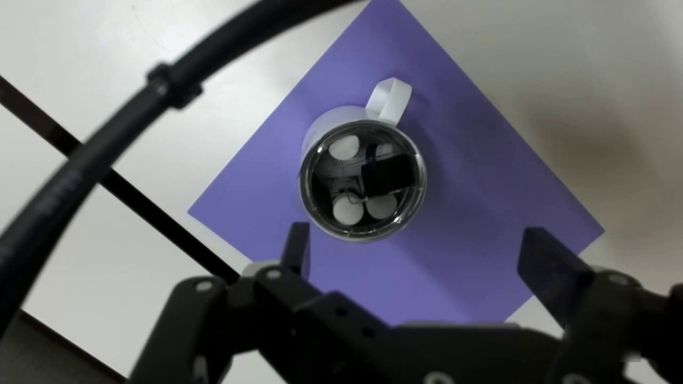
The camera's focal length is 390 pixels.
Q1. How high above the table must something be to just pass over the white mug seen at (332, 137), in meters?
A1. ~0.101 m.

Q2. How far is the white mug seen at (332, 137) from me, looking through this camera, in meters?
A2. ~0.252 m.

